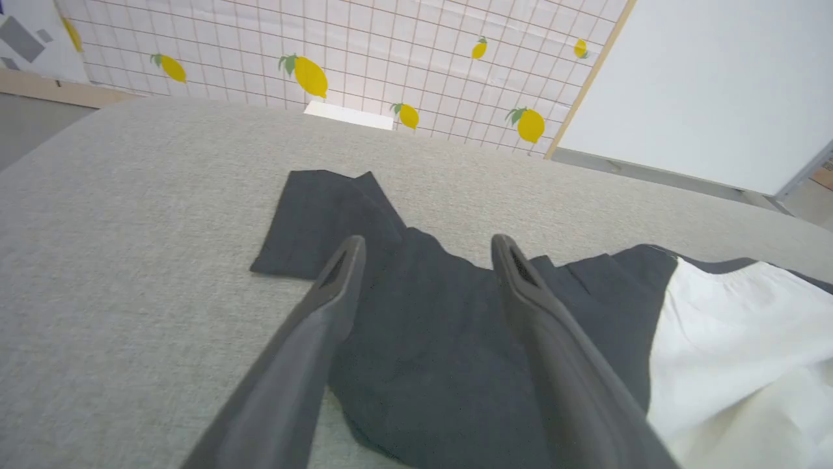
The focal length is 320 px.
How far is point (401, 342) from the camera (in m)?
0.178
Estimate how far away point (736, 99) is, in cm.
101.1
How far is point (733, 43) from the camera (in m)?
0.892
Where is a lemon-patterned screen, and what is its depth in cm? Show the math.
Pixel: (325, 58)
Edge pixels: (89, 78), (586, 78)
Apparent size = 586 - 89 = 497 px
True size ~ 129.1 cm
Depth = focal length * true size / apparent size = 320 * 129.1 / 497 = 83.1 cm
